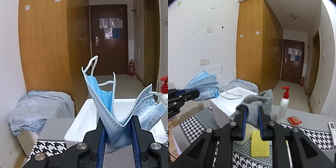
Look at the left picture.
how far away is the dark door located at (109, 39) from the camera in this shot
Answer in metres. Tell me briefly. The dark door located at (109, 39) sits 3.68 metres from the camera.
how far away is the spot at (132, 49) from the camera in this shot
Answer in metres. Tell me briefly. The spot at (132, 49) sits 3.66 metres from the camera.
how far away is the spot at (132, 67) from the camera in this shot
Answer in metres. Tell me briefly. The spot at (132, 67) sits 3.64 metres from the camera.
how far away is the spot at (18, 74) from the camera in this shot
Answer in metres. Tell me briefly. The spot at (18, 74) sits 1.43 metres from the camera.
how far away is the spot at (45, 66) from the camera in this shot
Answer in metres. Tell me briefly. The spot at (45, 66) sits 1.47 metres from the camera.
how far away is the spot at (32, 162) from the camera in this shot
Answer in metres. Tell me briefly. The spot at (32, 162) sits 0.06 metres from the camera.
